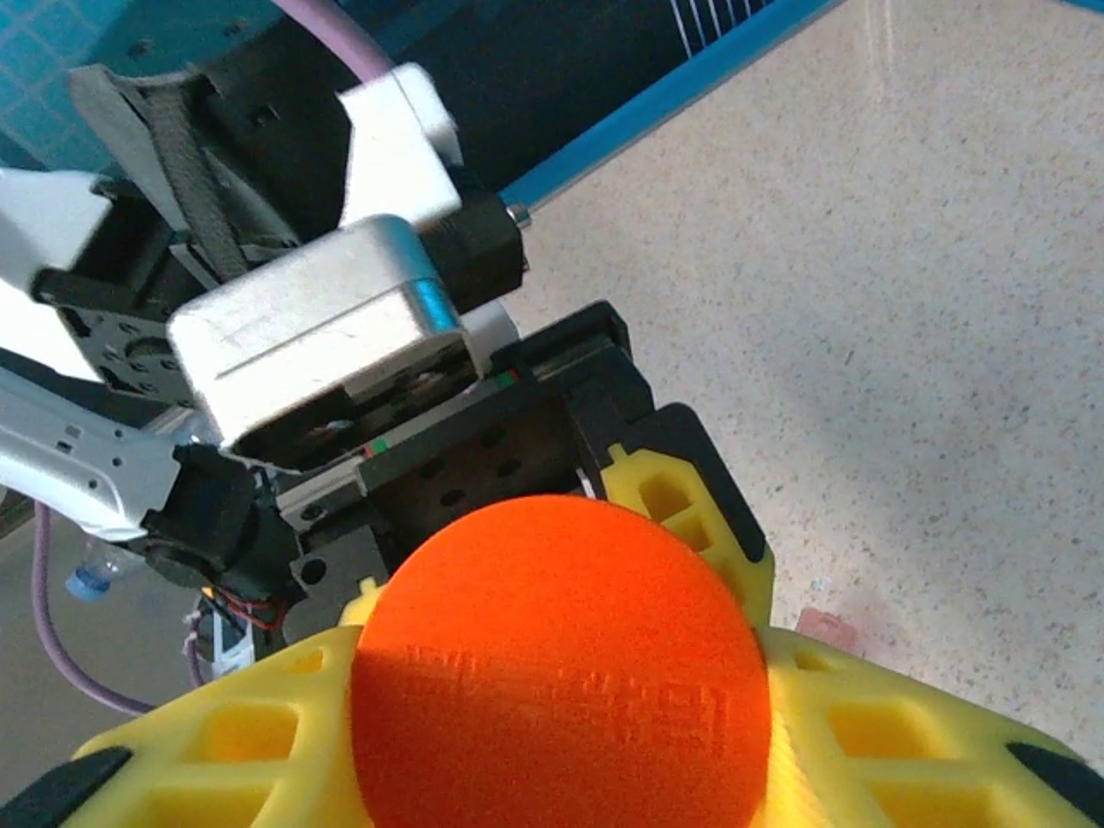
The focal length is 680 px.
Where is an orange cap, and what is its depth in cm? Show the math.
Position in the image: (558, 668)
Edge pixels: (354, 662), (761, 662)
Span in the image = 761 - 354 = 407 px
Physical span ≈ 4.5 cm
Depth = focal length * physical span / span in the image = 680 * 4.5 / 407 = 7.5 cm
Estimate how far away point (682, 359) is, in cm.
50.0
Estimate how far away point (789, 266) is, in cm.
50.3
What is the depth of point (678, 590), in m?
0.077
